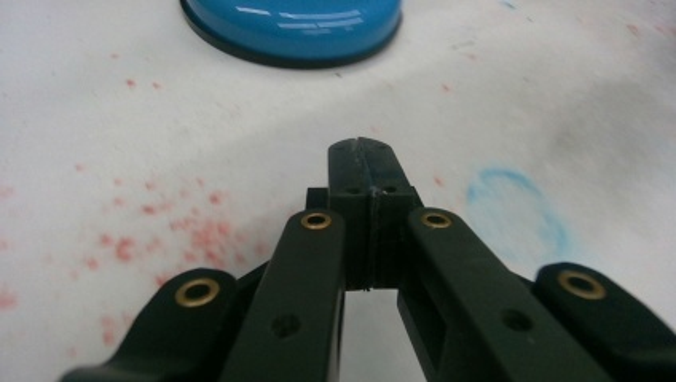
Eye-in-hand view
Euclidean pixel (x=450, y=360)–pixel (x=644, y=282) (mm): 141
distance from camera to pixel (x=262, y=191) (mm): 146
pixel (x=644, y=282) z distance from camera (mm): 146
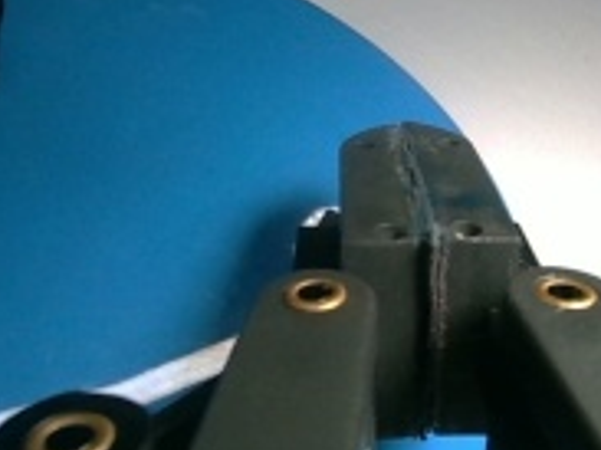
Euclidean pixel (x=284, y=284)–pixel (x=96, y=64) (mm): 64
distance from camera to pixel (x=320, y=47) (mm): 146
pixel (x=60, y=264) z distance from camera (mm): 97
